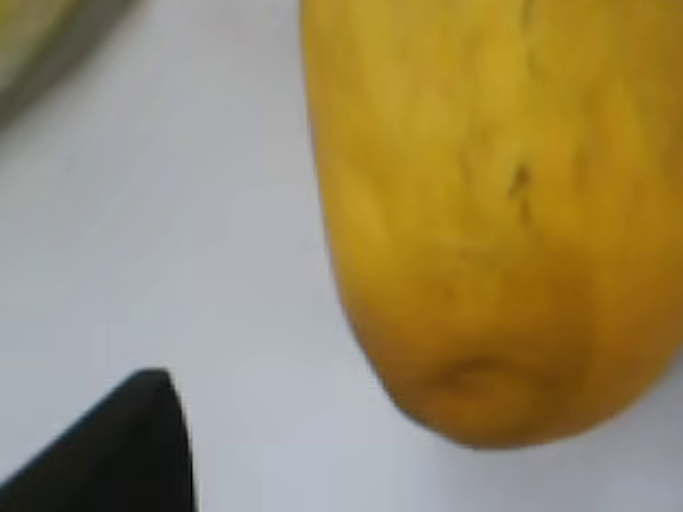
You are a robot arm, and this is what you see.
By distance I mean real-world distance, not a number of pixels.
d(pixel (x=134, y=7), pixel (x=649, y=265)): 0.10 m
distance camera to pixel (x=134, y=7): 0.19 m
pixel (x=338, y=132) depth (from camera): 0.14 m
